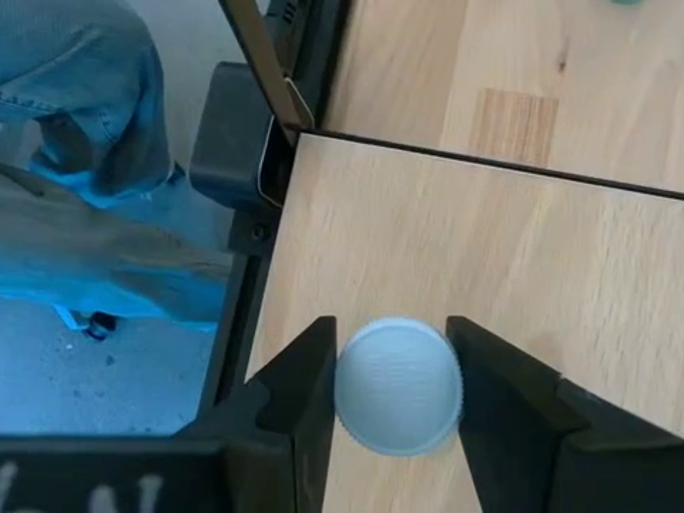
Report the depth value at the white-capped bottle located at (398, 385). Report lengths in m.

0.090 m from the camera.

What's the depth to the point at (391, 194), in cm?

Estimated at 15.8 cm.

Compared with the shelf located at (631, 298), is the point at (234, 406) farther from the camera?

no

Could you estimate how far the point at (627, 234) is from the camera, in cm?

I'd say 14.9 cm.

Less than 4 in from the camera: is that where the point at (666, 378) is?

no

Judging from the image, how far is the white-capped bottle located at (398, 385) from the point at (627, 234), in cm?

roughly 10.6 cm

